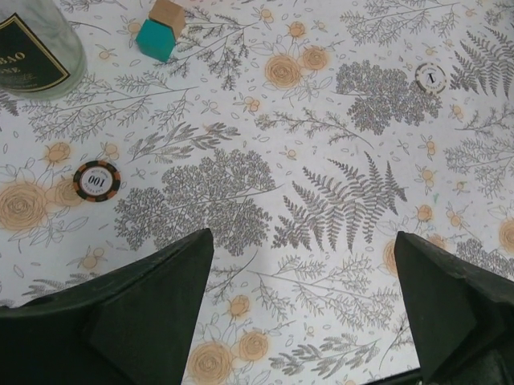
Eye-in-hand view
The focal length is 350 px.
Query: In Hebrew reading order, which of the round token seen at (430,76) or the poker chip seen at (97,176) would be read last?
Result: The poker chip.
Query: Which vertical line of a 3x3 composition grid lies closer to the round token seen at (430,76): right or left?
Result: Right.
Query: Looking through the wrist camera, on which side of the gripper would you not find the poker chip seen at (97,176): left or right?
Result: Right.
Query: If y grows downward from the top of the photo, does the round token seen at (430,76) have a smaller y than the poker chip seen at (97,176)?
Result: Yes.
